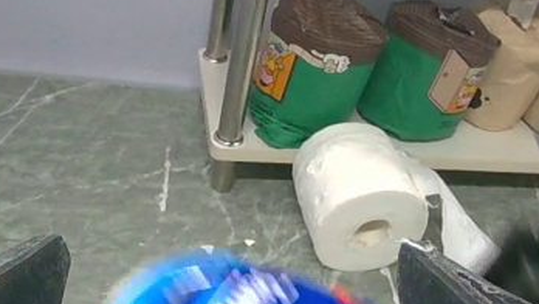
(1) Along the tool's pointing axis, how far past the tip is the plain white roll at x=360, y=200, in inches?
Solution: Approx. 9.8 inches.
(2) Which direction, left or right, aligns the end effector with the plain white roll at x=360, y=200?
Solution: Right.
